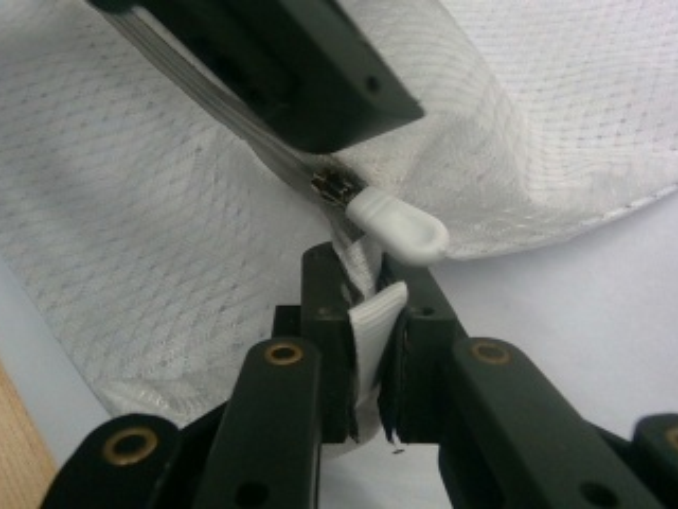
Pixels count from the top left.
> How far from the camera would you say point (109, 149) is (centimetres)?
16.2 centimetres
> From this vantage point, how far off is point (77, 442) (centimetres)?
12.8 centimetres
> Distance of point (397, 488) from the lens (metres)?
0.128 metres
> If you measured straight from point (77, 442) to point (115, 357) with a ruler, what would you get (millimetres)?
25 millimetres
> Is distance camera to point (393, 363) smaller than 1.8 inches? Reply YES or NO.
NO
